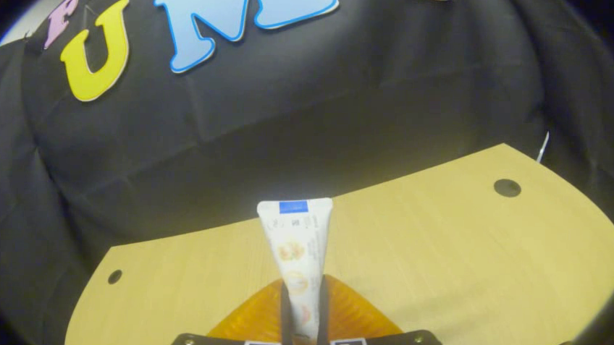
<question>How much farther into the scene does the spot at pixel (x=143, y=202) lie than the spot at pixel (x=189, y=66)? Measure in centimeters.</question>
<answer>Approximately 12.5 cm.</answer>
<question>Distance of the spot at pixel (x=203, y=158) relative to the spot at pixel (x=200, y=61)? Measure in centimeters.</question>
<answer>22.2 cm</answer>
<question>Give me the range from the camera to the spot at pixel (x=383, y=26). Measure in centimeters.</question>
<answer>Approximately 33.5 cm.</answer>
